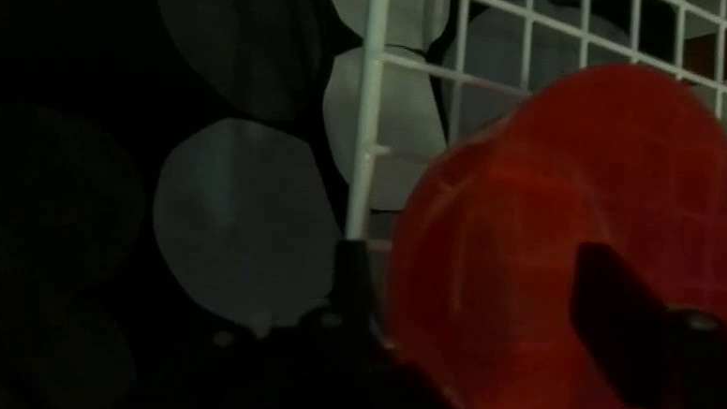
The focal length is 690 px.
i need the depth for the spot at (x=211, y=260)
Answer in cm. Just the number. 31.1
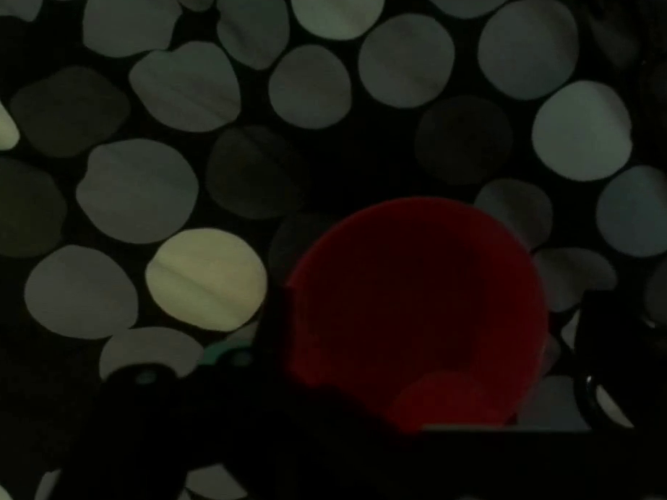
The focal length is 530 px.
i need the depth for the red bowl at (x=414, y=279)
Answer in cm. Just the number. 26.2
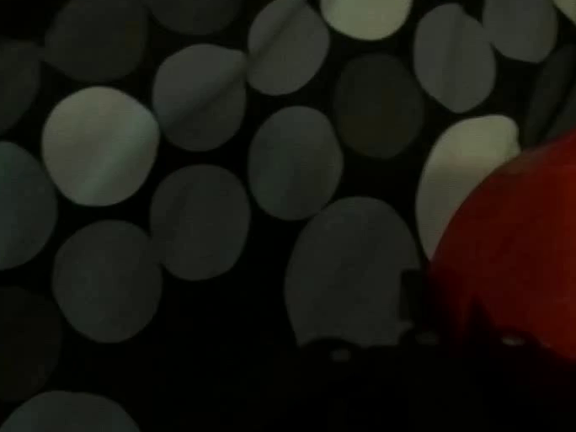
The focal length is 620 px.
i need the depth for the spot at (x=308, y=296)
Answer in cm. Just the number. 31.4
